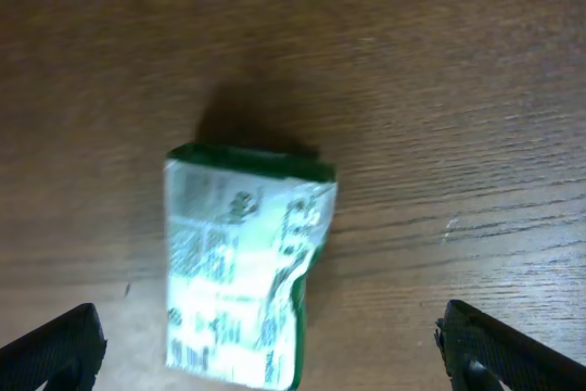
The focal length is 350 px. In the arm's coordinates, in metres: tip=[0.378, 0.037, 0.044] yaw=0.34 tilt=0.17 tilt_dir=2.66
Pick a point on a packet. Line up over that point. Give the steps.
Packet: pixel (246, 266)
Spot straight below the gripper: (279, 276)
Offset right in the image ≈ -0.011 m
Offset up in the image ≈ 0.003 m
Image right, in the arm's axes = (cos(yaw), sin(yaw)) = (cos(0.34), sin(0.34)) = (0.943, 0.333)
Image up, in the arm's axes = (-sin(yaw), cos(yaw)) = (-0.333, 0.943)
Move = offset right * image right + offset up * image up = -0.011 * (0.943, 0.333) + 0.003 * (-0.333, 0.943) = (-0.011, -0.001) m
Target = tip + move = (0.378, 0.037) + (-0.011, -0.001) = (0.367, 0.036) m
Distance to move = sqrt((-0.011)^2 + (-0.001)^2) = 0.011 m
Lined up to begin with (within 0.02 m)? 0.011 < 0.02, so yes
